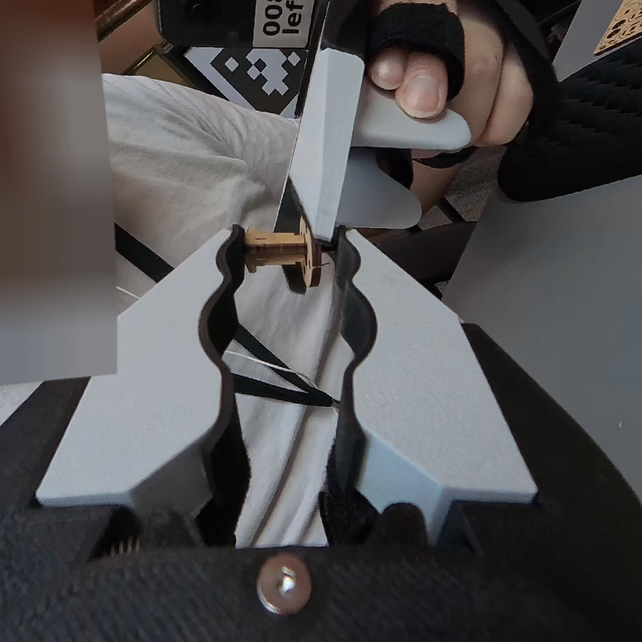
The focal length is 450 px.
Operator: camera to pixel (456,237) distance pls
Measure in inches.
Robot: Roughly 21 in.
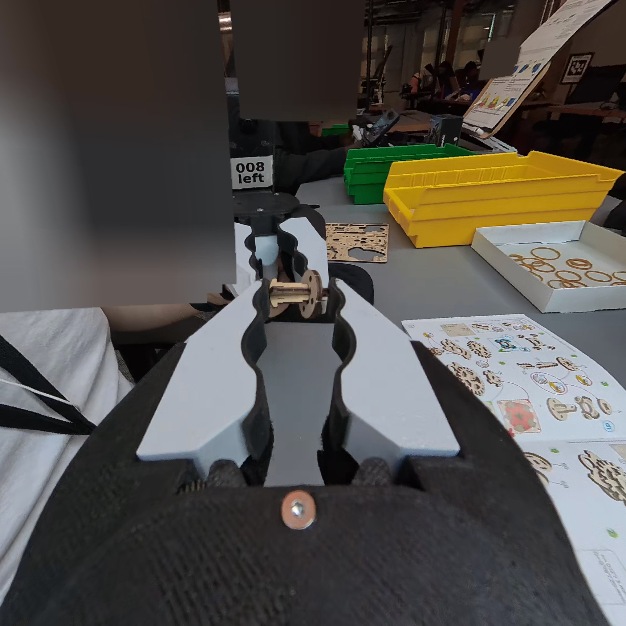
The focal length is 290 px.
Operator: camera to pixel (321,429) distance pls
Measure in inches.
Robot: Roughly 10 in.
